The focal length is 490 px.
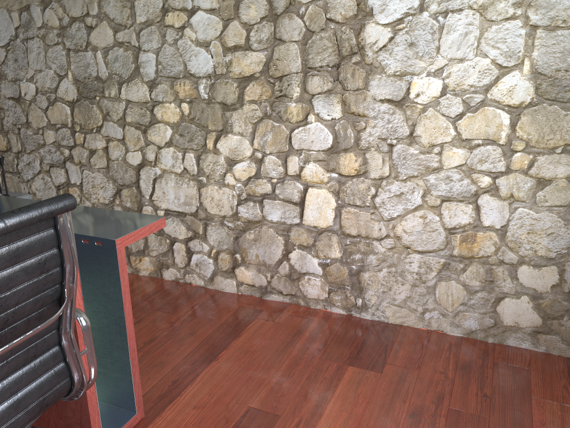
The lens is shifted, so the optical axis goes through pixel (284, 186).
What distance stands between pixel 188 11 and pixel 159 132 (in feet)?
2.26

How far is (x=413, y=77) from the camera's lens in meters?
2.16

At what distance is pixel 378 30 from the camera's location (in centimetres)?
218

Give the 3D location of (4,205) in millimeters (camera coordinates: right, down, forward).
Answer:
(-1201, 84, 2113)

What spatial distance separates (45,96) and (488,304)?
2833mm

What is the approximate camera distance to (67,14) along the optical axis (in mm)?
2902

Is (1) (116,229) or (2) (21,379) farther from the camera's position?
(1) (116,229)

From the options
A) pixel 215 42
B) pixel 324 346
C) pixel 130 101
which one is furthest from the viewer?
pixel 130 101

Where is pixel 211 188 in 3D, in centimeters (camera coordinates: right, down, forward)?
(-41, 1, 275)

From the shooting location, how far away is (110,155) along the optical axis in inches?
119

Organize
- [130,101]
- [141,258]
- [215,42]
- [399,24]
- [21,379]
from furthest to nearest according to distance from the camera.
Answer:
[141,258] → [130,101] → [215,42] → [399,24] → [21,379]

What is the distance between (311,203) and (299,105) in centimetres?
50

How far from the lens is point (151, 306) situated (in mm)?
2742

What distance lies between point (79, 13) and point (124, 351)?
2.03 metres

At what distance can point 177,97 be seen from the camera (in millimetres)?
2714

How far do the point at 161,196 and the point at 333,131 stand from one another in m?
1.16

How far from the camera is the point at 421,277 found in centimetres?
238

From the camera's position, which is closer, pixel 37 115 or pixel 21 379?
pixel 21 379

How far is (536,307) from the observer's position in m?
2.19

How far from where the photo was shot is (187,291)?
290cm

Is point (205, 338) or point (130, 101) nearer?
point (205, 338)

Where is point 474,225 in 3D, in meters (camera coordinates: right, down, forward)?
(0.85, 0.17, 2.21)

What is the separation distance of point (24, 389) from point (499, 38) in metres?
2.01
